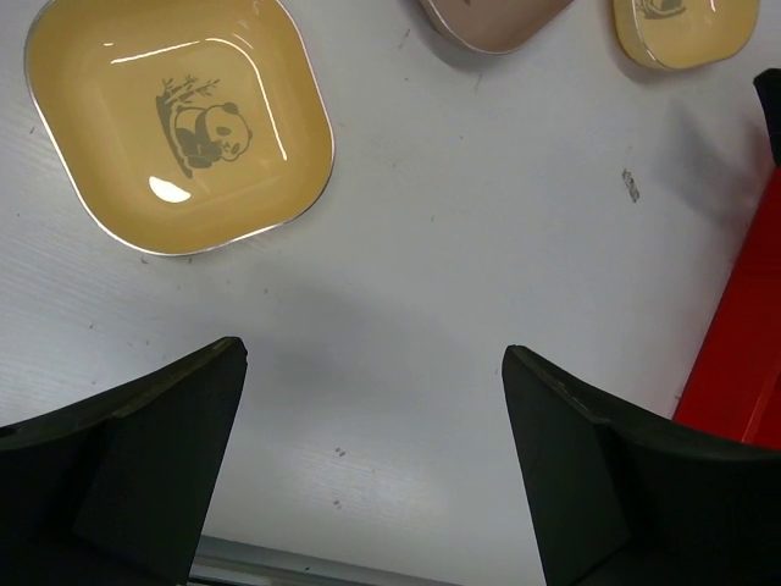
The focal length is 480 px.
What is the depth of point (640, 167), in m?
0.424
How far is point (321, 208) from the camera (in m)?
0.327
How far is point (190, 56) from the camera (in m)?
0.282
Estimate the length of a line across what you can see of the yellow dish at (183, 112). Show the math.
Actual span ≈ 14.1 cm
Edges: (58, 149), (309, 65)
Span in pixels = √((309 − 58)² + (149 − 65)²) = 265 px
